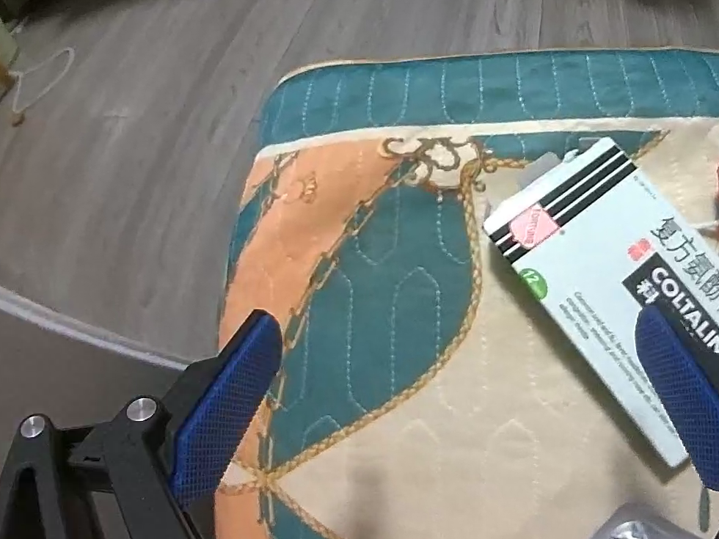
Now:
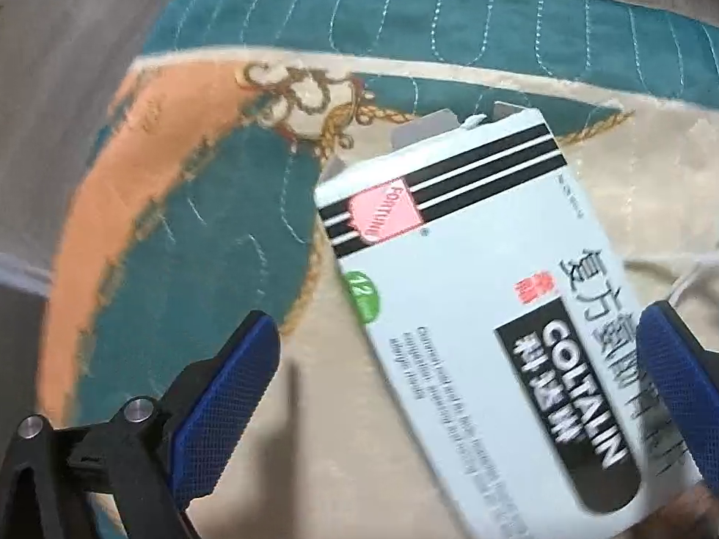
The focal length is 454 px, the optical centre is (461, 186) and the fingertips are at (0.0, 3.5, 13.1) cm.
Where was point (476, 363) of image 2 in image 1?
[615, 307]
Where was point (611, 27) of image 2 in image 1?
[641, 72]
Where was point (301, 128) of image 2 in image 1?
[442, 182]
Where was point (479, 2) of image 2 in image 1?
[546, 70]
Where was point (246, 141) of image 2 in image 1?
[399, 198]
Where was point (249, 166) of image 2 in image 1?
[404, 216]
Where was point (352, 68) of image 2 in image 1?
[469, 133]
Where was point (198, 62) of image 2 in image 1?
[338, 143]
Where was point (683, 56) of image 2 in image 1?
[694, 84]
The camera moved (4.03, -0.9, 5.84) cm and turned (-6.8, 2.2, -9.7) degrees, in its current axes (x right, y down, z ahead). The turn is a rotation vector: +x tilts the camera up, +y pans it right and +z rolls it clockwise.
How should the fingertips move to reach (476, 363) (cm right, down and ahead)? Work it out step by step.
Same point in image 1: (615, 307)
Lens distortion: too large to triangulate
Estimated depth ≈ 10.8 cm
Right of the camera ≈ 0.4 cm
Down from the camera ≈ 4.5 cm
Offset = (right, down, depth) − fingertips = (0.4, 4.5, 10.8) − (0.0, 3.5, 13.1) = (0.4, 1.0, -2.3) cm
Between the fingers? yes
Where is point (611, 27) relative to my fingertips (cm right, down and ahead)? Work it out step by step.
Same point in image 1: (641, 72)
Lens distortion: too large to triangulate
Estimated depth ≈ 16.0 cm
Right of the camera ≈ 5.8 cm
Down from the camera ≈ -6.1 cm
Offset = (right, down, depth) − fingertips = (5.8, -6.1, 16.0) − (0.0, 3.5, 13.1) = (5.8, -9.6, 2.9) cm
Between the fingers? no
